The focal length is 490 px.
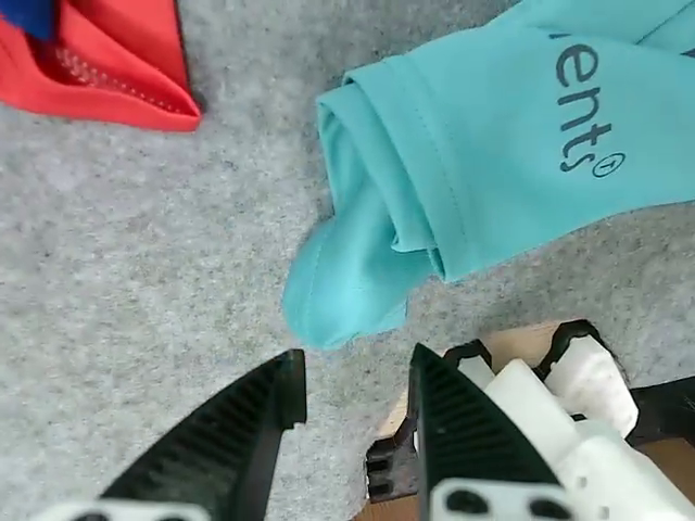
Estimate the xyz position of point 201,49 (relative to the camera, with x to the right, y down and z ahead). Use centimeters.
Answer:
(-4.2, -6.5, 15.5)

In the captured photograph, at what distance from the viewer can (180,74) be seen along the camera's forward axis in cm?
15.9

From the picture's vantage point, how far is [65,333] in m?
0.198

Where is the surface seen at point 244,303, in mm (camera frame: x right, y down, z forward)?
(-37, 19, 202)

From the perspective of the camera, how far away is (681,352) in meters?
0.259

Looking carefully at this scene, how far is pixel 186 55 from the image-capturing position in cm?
15.8

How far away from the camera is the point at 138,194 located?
174 millimetres

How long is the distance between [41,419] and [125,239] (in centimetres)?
10.1

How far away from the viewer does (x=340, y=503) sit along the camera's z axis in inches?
11.05

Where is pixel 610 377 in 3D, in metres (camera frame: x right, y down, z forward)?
(0.124, 0.054, 0.223)

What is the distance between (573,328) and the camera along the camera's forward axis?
0.236 m

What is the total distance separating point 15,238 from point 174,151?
2.62 inches

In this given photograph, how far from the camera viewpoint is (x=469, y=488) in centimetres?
7.5

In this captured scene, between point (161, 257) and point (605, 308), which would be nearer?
point (161, 257)

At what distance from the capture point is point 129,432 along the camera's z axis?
0.753 ft

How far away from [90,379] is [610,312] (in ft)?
0.783

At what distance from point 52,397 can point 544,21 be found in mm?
240

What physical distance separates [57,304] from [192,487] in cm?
14.2

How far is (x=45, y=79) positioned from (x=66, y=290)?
0.079 meters

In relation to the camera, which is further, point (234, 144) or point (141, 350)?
point (141, 350)

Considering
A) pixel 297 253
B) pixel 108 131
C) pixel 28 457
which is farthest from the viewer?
pixel 28 457

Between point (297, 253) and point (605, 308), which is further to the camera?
point (605, 308)

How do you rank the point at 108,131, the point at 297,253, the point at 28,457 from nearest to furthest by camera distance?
the point at 108,131 → the point at 297,253 → the point at 28,457
